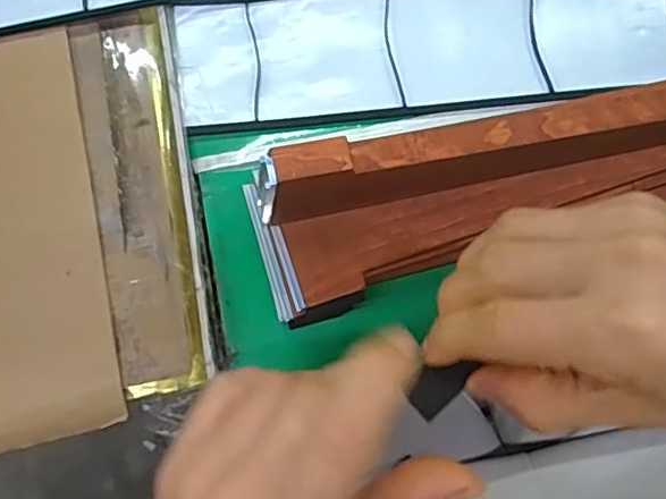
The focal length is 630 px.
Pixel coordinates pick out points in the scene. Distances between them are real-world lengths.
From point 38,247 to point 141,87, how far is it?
0.12m

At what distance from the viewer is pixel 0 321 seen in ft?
1.26

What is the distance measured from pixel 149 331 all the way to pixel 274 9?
23.1 cm

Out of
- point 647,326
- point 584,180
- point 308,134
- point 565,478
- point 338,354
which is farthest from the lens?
point 565,478

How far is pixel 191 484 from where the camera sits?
20.0 centimetres

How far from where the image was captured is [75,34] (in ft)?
1.35

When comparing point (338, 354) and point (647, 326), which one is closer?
point (647, 326)

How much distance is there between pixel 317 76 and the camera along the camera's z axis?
0.42 metres

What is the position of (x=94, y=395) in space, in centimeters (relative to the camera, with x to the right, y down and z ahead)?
(-13.8, 8.3, 37.5)

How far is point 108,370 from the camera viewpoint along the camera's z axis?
0.38 metres

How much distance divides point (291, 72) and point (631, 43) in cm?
23.6

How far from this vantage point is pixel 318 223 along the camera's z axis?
1.094 ft

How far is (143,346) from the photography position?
0.38 metres

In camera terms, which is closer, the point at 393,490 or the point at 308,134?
the point at 393,490

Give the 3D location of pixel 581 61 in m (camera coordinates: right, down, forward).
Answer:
(0.169, -0.128, 0.420)

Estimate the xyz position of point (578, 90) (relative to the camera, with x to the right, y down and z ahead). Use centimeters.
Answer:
(16.3, -10.7, 41.5)

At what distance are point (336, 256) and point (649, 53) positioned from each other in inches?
10.76

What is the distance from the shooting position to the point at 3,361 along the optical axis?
1.243 ft

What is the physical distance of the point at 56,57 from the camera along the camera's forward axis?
1.346 ft

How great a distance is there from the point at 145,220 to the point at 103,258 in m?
0.03

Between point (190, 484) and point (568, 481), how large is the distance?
36.2cm

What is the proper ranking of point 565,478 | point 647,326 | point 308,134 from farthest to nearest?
point 565,478 → point 308,134 → point 647,326

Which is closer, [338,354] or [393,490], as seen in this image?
[393,490]
